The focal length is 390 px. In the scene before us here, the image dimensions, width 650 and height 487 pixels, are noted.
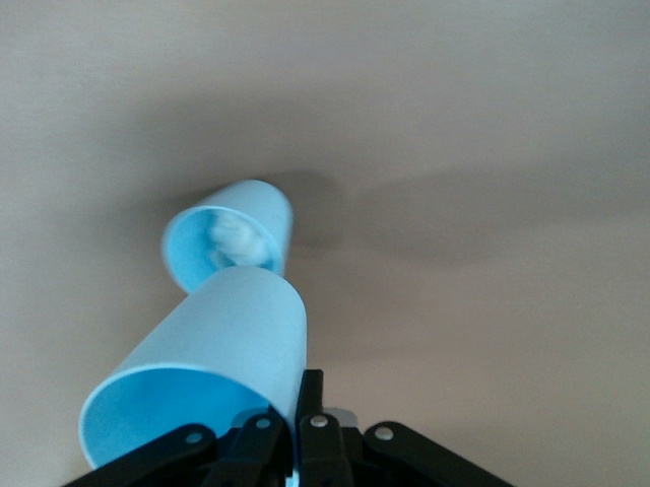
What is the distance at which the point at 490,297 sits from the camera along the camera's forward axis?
329 millimetres

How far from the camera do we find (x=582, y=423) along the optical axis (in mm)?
379

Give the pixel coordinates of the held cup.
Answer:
(209,380)

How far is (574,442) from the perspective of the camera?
39.0 centimetres

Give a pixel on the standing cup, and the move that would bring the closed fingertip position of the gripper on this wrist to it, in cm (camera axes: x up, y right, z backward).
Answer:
(229, 239), offset (6.3, -5.2, -8.8)

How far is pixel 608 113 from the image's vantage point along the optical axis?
25.4cm

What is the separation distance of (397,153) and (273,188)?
0.10 meters

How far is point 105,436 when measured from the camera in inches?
5.60

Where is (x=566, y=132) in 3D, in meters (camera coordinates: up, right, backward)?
(0.076, 0.161, -0.263)

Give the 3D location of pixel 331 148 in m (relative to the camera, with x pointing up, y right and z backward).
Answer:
(0.071, 0.003, -0.290)

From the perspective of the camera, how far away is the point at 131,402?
0.16m

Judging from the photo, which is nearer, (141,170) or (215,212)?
(215,212)

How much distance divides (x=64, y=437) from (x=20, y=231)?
0.28m

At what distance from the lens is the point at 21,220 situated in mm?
351

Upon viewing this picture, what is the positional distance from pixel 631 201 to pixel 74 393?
0.57 metres

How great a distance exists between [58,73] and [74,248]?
0.15 m

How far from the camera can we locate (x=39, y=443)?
19.12 inches

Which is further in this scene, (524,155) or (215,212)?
(524,155)

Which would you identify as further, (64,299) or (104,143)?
(64,299)
